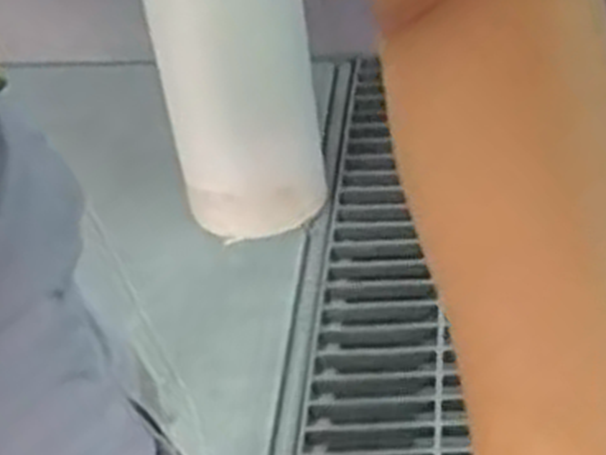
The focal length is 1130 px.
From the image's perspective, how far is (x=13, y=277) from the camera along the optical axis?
1.821ft

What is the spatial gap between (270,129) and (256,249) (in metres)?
0.18

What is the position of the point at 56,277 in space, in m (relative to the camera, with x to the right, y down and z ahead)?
(-0.115, 0.024, 0.579)

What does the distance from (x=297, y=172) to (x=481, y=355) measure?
134.0 centimetres

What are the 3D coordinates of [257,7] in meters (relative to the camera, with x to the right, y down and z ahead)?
(-0.057, -0.299, 1.575)

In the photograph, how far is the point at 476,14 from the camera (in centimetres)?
36.1

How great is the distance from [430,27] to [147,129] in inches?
54.08

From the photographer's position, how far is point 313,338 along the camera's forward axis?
5.179 feet

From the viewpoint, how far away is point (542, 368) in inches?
13.63

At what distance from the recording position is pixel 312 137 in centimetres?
171.6

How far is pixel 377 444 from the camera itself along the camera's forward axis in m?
1.45

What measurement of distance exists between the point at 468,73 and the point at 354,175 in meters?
1.39

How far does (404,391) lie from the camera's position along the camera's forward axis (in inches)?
59.14

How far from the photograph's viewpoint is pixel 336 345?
61.77 inches

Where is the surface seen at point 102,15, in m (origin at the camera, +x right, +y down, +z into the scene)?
(-0.276, -0.302, 1.696)

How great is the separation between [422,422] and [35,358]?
0.96 metres

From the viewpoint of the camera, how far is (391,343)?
156.2cm

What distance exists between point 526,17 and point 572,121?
37 millimetres
